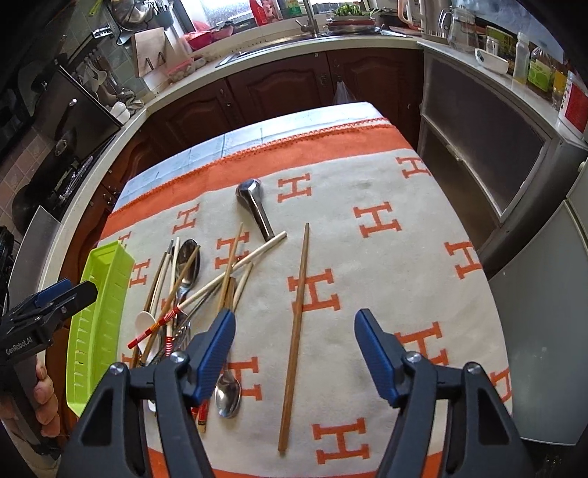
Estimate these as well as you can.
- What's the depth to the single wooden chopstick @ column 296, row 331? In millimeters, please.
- 201 mm
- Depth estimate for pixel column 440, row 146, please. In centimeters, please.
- 64.6 cm
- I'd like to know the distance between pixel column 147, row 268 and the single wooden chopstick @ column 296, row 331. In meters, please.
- 0.247 m
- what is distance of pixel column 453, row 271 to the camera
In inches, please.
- 7.4 in
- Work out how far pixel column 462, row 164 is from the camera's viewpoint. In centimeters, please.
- 52.5 cm
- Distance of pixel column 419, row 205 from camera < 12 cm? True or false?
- false
